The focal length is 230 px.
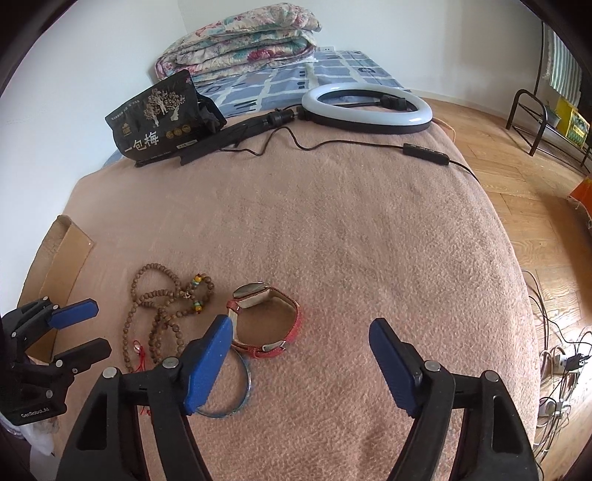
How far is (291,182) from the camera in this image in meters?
0.264

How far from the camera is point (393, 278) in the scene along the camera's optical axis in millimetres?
183

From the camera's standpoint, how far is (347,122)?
0.989ft

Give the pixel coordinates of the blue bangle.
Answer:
(237, 392)

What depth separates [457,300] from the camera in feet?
0.529

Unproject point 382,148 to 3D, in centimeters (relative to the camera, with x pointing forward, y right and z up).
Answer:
(28.1, 12.0, 15.3)

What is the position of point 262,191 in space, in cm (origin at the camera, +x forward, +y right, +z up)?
(26.5, -4.2, 7.9)

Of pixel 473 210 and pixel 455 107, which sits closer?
pixel 473 210

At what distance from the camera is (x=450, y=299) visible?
16.3cm

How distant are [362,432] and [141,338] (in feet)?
0.731

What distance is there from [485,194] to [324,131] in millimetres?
262

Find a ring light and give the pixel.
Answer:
(366, 107)

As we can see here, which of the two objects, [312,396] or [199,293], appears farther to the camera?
[199,293]

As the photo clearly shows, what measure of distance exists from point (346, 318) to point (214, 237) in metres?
0.161

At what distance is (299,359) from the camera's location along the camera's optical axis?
16.1 centimetres

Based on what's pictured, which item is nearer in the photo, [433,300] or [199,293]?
[433,300]

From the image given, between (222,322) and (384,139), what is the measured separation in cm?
32.7

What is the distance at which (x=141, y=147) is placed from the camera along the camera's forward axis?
33.9cm

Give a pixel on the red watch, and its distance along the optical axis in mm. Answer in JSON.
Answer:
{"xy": [266, 318], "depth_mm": 179}

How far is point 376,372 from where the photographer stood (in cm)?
14.7
